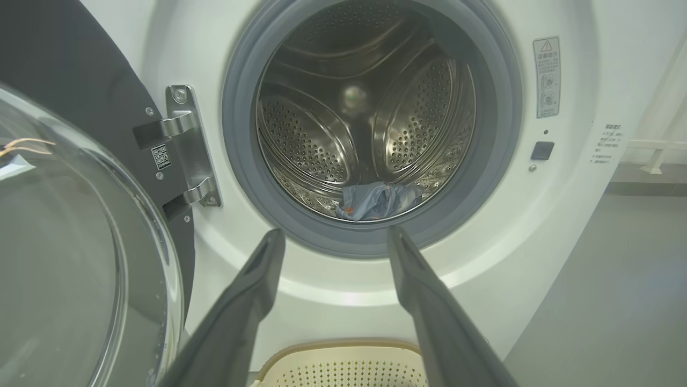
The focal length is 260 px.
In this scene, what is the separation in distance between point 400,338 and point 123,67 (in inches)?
19.59

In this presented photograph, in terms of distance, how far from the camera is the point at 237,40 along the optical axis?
0.783 ft

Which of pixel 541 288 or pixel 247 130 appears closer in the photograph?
pixel 247 130

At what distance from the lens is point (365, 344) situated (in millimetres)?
422

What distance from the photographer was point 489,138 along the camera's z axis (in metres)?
0.30

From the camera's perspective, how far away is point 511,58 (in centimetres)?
25.0

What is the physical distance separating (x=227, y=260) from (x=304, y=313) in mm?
143

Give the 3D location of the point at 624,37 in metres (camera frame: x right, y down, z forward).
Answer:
(0.266, -0.140, 0.227)

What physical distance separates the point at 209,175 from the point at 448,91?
0.52 meters

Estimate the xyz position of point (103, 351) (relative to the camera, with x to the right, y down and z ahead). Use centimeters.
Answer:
(-19.0, 13.2, 19.5)

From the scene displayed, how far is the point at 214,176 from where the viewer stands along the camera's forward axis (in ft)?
0.98

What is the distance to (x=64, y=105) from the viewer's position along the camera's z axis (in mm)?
149

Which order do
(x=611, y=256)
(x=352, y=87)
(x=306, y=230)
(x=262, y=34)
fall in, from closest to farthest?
(x=262, y=34), (x=306, y=230), (x=352, y=87), (x=611, y=256)

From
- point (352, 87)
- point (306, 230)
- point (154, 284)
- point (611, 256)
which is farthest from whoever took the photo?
point (611, 256)

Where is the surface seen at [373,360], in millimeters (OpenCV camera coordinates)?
(51, 292, 432)

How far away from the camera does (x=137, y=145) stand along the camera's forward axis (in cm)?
20.6

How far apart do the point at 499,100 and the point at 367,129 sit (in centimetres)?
35.4

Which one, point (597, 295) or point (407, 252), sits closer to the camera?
point (407, 252)

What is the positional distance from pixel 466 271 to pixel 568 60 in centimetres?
28.0

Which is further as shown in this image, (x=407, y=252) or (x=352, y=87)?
(x=352, y=87)

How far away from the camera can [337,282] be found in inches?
15.37

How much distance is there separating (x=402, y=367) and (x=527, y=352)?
320 mm

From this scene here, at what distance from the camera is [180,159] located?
270 millimetres
